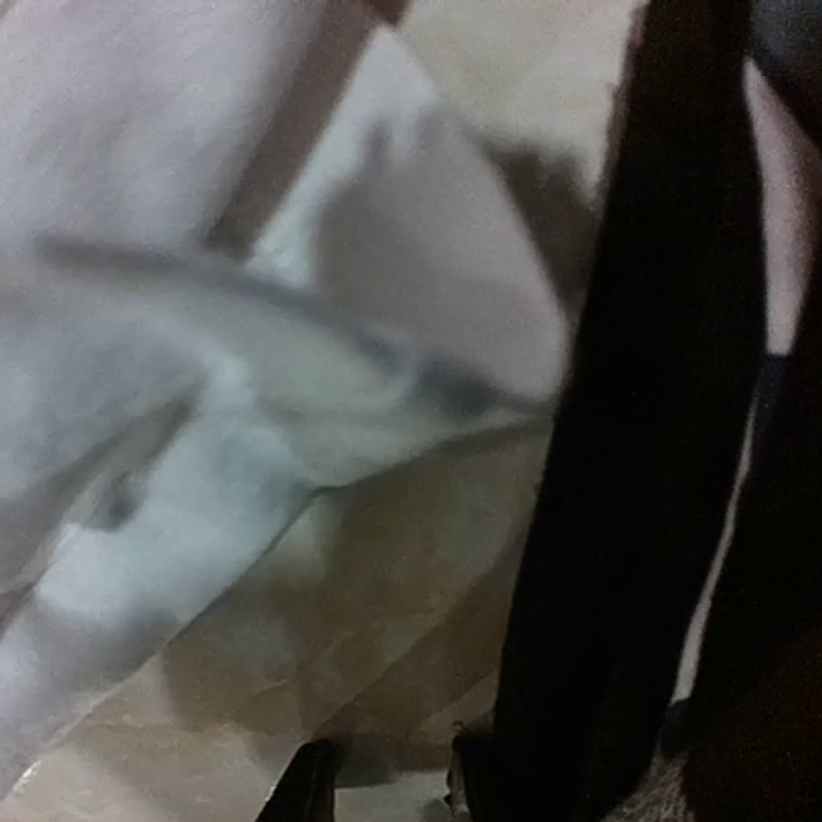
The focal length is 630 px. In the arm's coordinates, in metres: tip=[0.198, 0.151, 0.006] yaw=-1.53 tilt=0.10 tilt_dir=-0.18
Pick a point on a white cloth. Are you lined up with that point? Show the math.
White cloth: at (62, 418)
Spot straight below the gripper: (392, 769)
Offset right in the image ≈ -0.042 m
Offset up in the image ≈ 0.061 m
Image right, in the arm's axes = (cos(yaw), sin(yaw)) = (cos(-1.53), sin(-1.53)) = (0.041, -0.999)
Image up, in the arm's axes = (-sin(yaw), cos(yaw)) = (0.999, 0.041)
Move = offset right · image right + offset up · image up = -0.042 · (0.041, -0.999) + 0.061 · (0.999, 0.041) = (0.059, 0.044) m
Goal = tip + move = (0.198, 0.151) + (0.059, 0.044) = (0.257, 0.195) m
Length of the move = √(0.059² + 0.044²) = 0.074 m
Lined up (within 0.02 m)? 0.074 ≥ 0.02, so no
